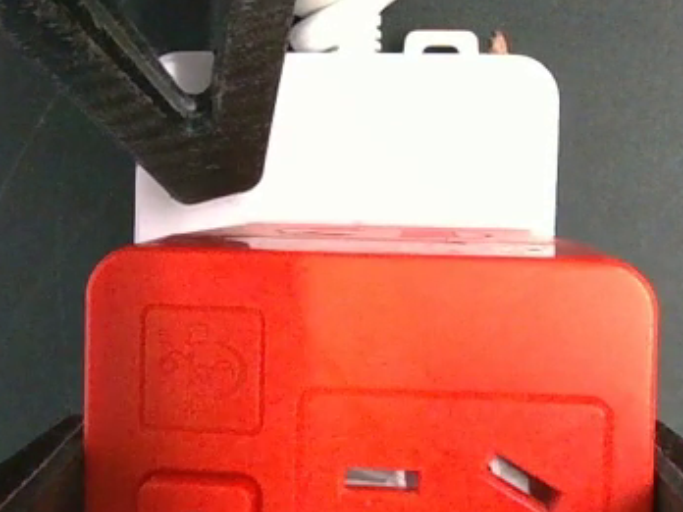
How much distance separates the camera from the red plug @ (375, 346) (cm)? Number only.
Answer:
7.9
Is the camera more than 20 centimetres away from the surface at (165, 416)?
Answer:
No
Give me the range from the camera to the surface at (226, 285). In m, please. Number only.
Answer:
0.080
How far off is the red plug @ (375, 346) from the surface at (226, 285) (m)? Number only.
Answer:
0.016
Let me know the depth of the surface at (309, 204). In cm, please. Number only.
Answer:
13.7
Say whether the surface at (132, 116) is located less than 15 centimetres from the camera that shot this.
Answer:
Yes
